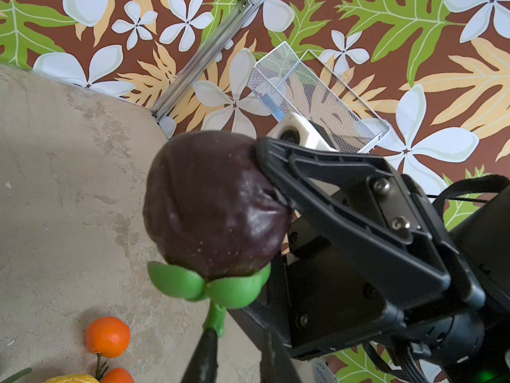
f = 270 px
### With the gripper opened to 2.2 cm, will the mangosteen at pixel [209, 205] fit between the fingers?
no

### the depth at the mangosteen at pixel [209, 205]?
Roughly 9.0 cm from the viewpoint.

